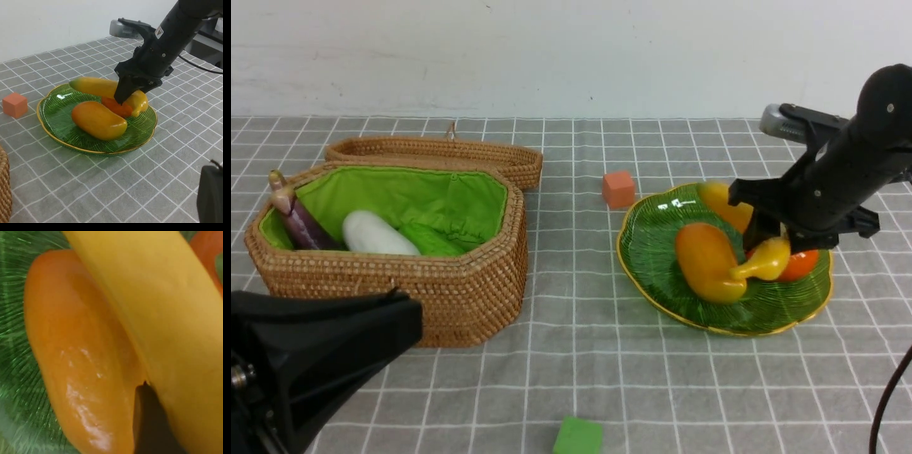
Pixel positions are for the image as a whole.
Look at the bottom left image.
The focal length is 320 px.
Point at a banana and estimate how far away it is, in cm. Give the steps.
Pixel: (158, 305)
Opposite edges: (131, 342), (219, 294)
Apparent span = √((219 − 131)² + (342 − 294)²) = 100 px
Physical span ≈ 2.8 cm
Distance = focal length × physical span ÷ apparent span = 320 × 2.8 ÷ 100 = 9.0 cm
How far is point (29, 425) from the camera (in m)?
0.224
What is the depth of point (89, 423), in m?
0.146
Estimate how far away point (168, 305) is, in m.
0.086
